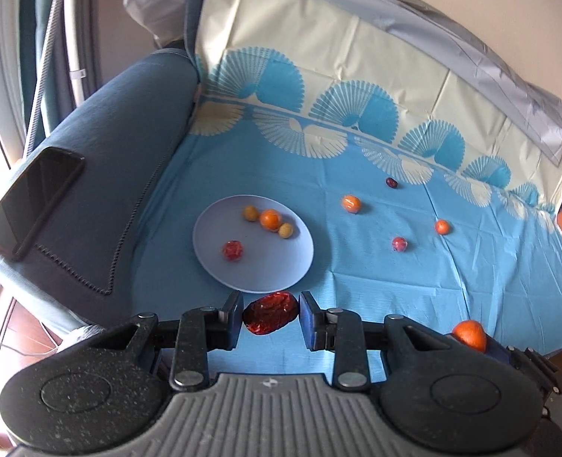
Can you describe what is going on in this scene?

A black two-jawed gripper holds a wrinkled, dark red item above a blue patterned cloth. A round, pale plate with a few small orange, yellowish and red items sits on the cloth, and more small round items are scattered to its right. A padded blue-grey armrest with a dark phone on it is at the left.

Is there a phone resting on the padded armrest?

Yes, there is.

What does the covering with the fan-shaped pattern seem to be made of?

It seems to be made of fabric.

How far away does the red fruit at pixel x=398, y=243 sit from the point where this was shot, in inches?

20.8

